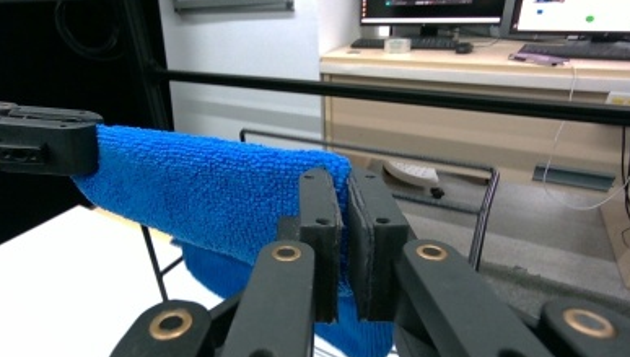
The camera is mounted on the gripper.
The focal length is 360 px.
far object the spot at <344, 23> vs the spot at <562, 30>: the spot at <344, 23>
far object the spot at <583, 214> vs the spot at <59, 154>: the spot at <583, 214>
far object the spot at <430, 141> vs the spot at <595, 220>: the spot at <595, 220>
the spot at <43, 209> depth (from camera): 4.9ft
